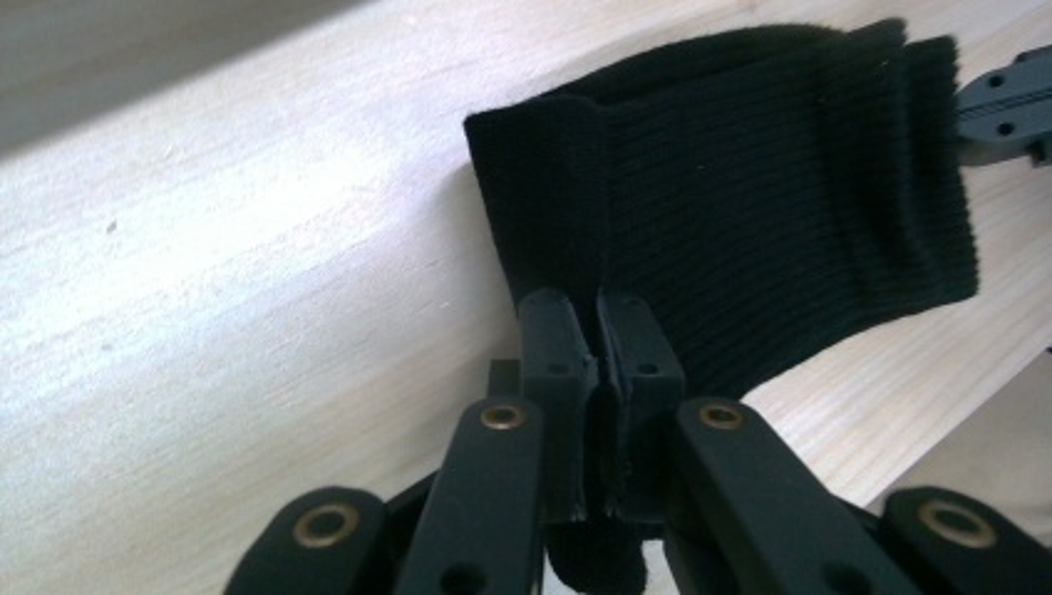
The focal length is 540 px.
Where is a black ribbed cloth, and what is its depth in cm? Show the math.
Position in the image: (725, 179)
Edges: (696, 40), (786, 368)
Size in pixels = √((786 − 696)² + (368 − 40)²) = 340 px
Real size ≈ 7.3 cm
Depth = focal length × real size / size in pixels = 540 × 7.3 / 340 = 11.6 cm
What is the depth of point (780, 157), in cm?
11.7
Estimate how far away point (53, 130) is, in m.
0.11
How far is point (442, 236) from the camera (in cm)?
13.0
